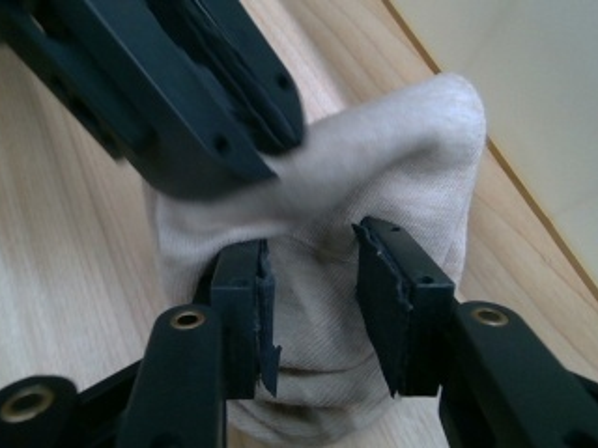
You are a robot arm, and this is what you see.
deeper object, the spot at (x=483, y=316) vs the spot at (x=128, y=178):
The spot at (x=128, y=178).
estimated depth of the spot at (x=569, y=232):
132 mm.
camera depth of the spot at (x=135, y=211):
121 mm.
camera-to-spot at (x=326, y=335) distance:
87 mm.
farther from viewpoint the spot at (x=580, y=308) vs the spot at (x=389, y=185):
The spot at (x=580, y=308).
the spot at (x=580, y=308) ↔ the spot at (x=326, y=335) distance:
94 mm.
